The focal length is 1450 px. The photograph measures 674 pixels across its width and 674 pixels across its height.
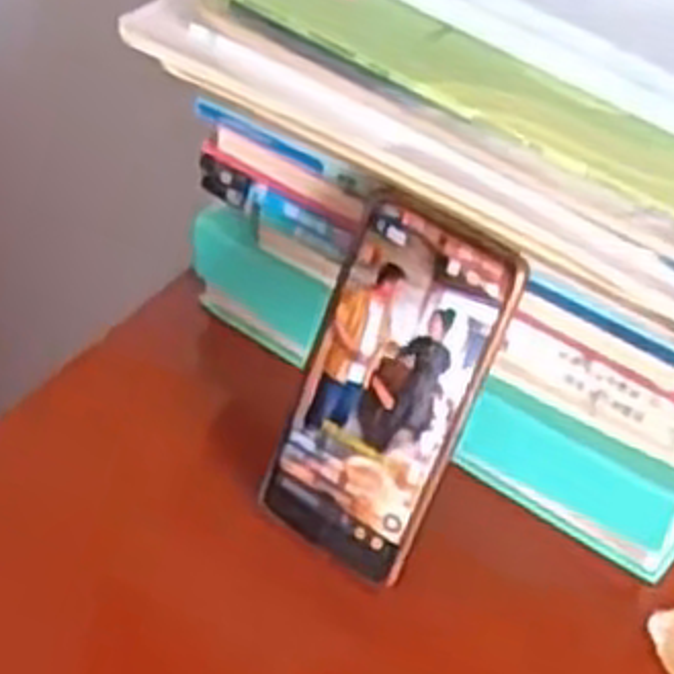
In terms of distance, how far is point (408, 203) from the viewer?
59.6 centimetres

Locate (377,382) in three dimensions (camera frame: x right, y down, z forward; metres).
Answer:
(0.018, 0.019, 0.622)

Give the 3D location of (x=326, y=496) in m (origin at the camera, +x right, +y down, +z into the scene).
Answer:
(-0.004, 0.071, 0.645)

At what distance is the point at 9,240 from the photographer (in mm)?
1505

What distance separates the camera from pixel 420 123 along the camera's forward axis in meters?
0.57

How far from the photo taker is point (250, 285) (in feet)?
2.40

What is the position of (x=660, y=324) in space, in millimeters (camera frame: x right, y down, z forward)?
(125, -5, 558)

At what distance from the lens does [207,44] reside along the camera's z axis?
62.0 centimetres

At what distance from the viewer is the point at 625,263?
1.786 feet

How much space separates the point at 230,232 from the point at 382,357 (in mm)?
138

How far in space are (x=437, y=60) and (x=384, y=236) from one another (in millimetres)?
75

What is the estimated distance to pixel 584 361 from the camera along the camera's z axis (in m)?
0.60

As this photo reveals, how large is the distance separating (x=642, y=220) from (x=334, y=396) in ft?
0.56

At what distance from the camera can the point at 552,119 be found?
0.56 meters

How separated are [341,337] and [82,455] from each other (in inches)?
7.26

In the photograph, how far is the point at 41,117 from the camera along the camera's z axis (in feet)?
4.66
